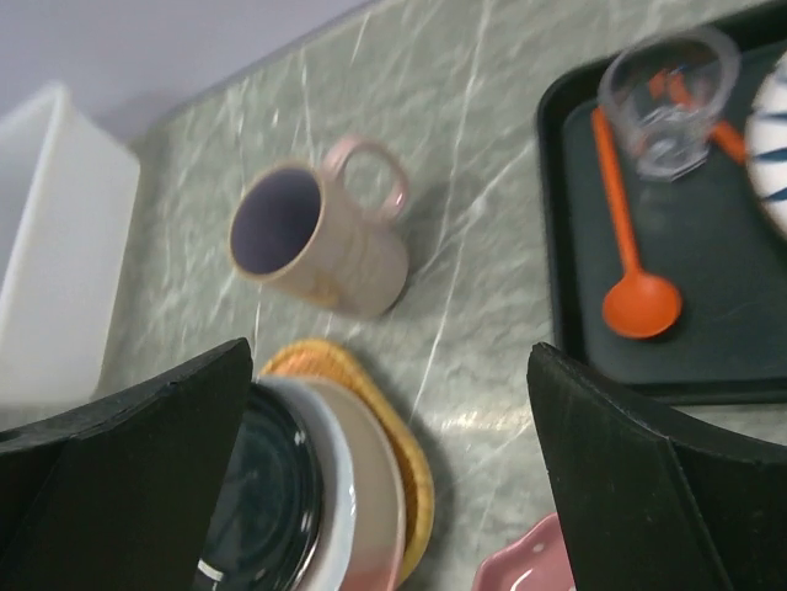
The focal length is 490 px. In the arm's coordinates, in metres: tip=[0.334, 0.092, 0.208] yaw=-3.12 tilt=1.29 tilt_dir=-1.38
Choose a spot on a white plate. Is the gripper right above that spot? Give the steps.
White plate: pixel (326, 571)
Spot straight below the gripper: (555, 418)
Gap right in the picture: about -0.121 m
Gap up in the picture: about -0.086 m
Picture right, in the arm's axes = (cos(yaw), sin(yaw)) = (cos(-3.12), sin(-3.12)) = (-1.000, -0.022)
Picture up, in the arm's axes = (-sin(yaw), cos(yaw)) = (0.022, -1.000)
Move = gap right * picture right + gap up * picture up = -0.121 * (-1.000, -0.022) + (-0.086) * (0.022, -1.000) = (0.119, 0.089) m
Goal = tip + move = (0.334, 0.092) + (0.119, 0.089) = (0.453, 0.181) m
Distance to move = sqrt(0.119^2 + 0.089^2) = 0.149 m
Lined up (within 0.02 m)? 0.149 >= 0.02, so no
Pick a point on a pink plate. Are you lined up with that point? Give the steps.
Pink plate: pixel (534, 565)
Spot straight below the gripper: (555, 418)
Gap right in the picture: about -0.018 m
Gap up in the picture: about -0.084 m
Picture right, in the arm's axes = (cos(yaw), sin(yaw)) = (cos(-3.12), sin(-3.12)) = (-1.000, -0.022)
Picture up, in the arm's axes = (-sin(yaw), cos(yaw)) = (0.022, -1.000)
Move = gap right * picture right + gap up * picture up = -0.018 * (-1.000, -0.022) + (-0.084) * (0.022, -1.000) = (0.016, 0.084) m
Goal = tip + move = (0.334, 0.092) + (0.016, 0.084) = (0.350, 0.176) m
Distance to move = sqrt(0.016^2 + 0.084^2) = 0.086 m
Lined up (within 0.02 m)? 0.086 >= 0.02, so no
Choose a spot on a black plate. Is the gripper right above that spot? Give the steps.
Black plate: pixel (706, 237)
Spot straight below the gripper: (555, 418)
Gap right in the picture: about 0.103 m
Gap up in the picture: about 0.100 m
Picture right, in the arm's axes = (cos(yaw), sin(yaw)) = (cos(-3.12), sin(-3.12)) = (-1.000, -0.022)
Picture up, in the arm's axes = (-sin(yaw), cos(yaw)) = (0.022, -1.000)
Move = gap right * picture right + gap up * picture up = 0.103 * (-1.000, -0.022) + 0.100 * (0.022, -1.000) = (-0.101, -0.102) m
Goal = tip + move = (0.334, 0.092) + (-0.101, -0.102) = (0.233, -0.010) m
Distance to move = sqrt((-0.101)^2 + (-0.102)^2) = 0.144 m
Lined up (within 0.02 m)? 0.144 >= 0.02, so no
